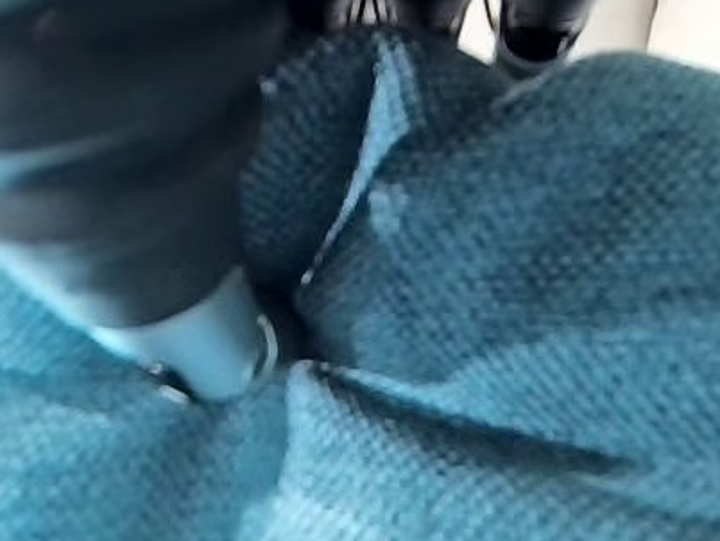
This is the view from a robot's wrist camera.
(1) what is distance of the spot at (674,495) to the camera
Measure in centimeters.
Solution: Roughly 6.9 cm.
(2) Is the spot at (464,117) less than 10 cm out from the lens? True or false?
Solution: True.
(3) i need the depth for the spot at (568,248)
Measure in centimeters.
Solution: Roughly 7.9 cm.
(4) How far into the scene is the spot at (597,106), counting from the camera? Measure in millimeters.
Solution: Roughly 81 mm.
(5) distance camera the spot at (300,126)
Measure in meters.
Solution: Roughly 0.084 m.
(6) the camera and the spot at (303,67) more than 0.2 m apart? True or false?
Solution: False.
